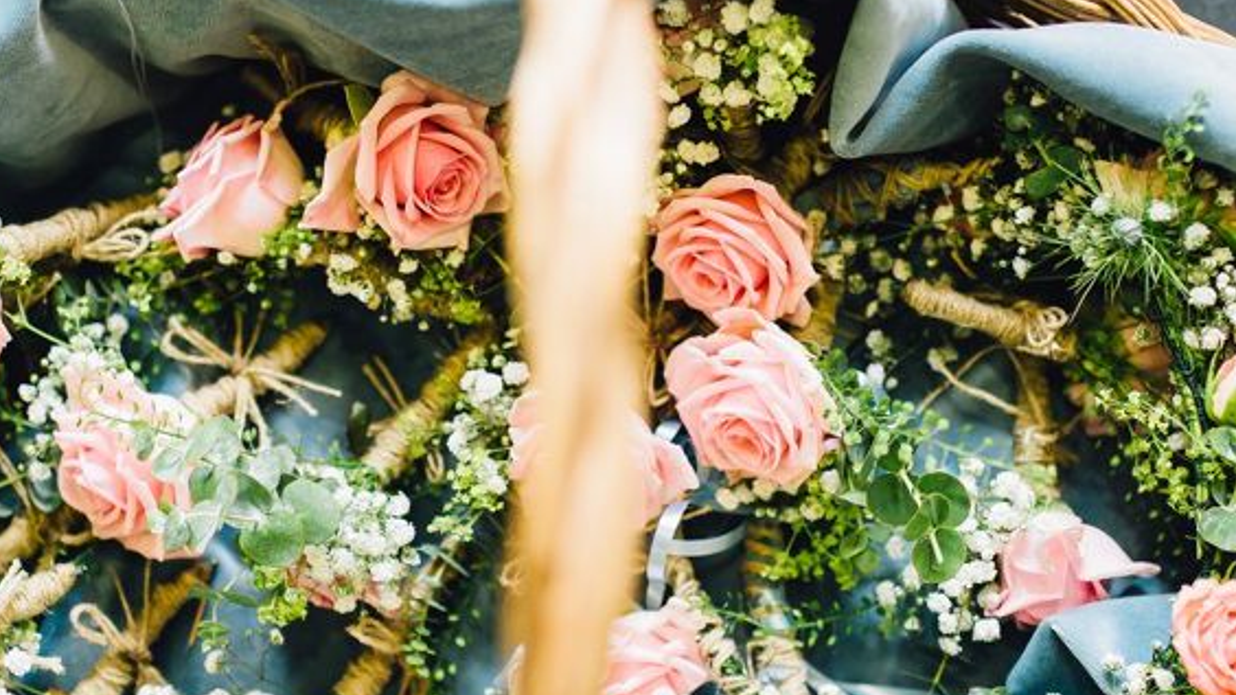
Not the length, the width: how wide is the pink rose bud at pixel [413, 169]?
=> 4.7 centimetres.
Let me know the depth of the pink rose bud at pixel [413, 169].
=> 63.3 centimetres.
